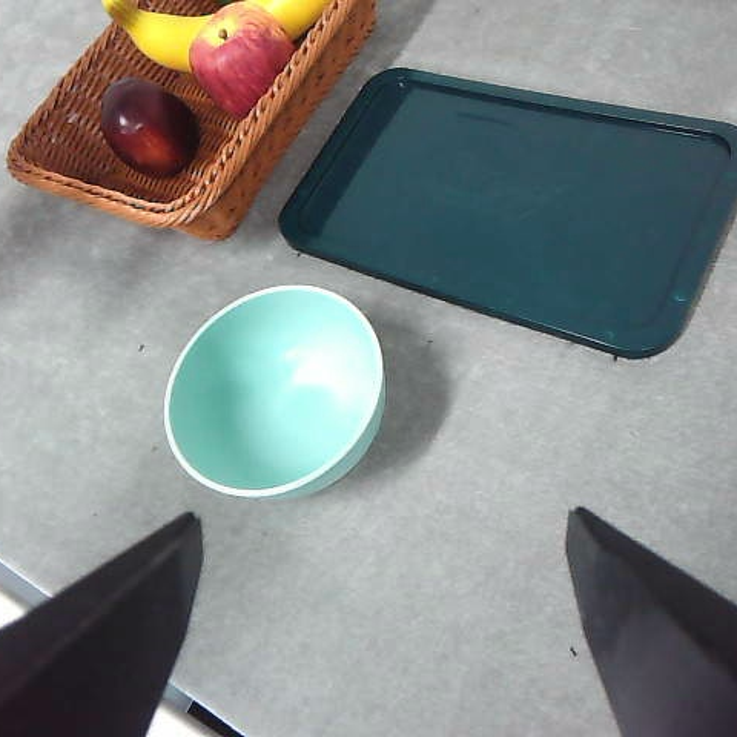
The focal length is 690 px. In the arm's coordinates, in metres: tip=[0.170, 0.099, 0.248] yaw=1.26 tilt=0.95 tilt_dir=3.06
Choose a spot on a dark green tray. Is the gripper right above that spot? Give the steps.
Dark green tray: at (518, 201)
Where the gripper would land: (539, 687)
Gap right in the picture: about 0.019 m (measured parallel to the ground, though from here the point appears left of the landing spot)
Gap up in the picture: about 0.274 m
Picture right, in the arm's axes = (cos(yaw), sin(yaw)) = (cos(1.26), sin(1.26)) = (0.306, 0.952)
Picture up, in the arm's axes = (-sin(yaw), cos(yaw)) = (-0.952, 0.306)
Move = gap right * picture right + gap up * picture up = 0.019 * (0.306, 0.952) + 0.274 * (-0.952, 0.306) = (-0.255, 0.102) m
New position = tip + move = (0.170, 0.099) + (-0.255, 0.102) = (-0.085, 0.201) m
Length of the move = sqrt((-0.255)^2 + 0.102^2) = 0.275 m
Lined up (within 0.02 m)? 0.275 >= 0.02, so no
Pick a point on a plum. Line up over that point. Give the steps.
Plum: at (149, 126)
Where the gripper would land: (539, 687)
Gap right in the picture: about -0.220 m
Gap up in the picture: about 0.354 m
Picture right, in the arm's axes = (cos(yaw), sin(yaw)) = (cos(1.26), sin(1.26)) = (0.306, 0.952)
Picture up, in the arm's axes = (-sin(yaw), cos(yaw)) = (-0.952, 0.306)
Move = gap right * picture right + gap up * picture up = -0.220 * (0.306, 0.952) + 0.354 * (-0.952, 0.306) = (-0.404, -0.101) m
New position = tip + move = (0.170, 0.099) + (-0.404, -0.101) = (-0.234, -0.002) m
Length of the move = sqrt((-0.404)^2 + (-0.101)^2) = 0.416 m
Lined up to begin with (within 0.02 m)? 0.416 >= 0.02, so no
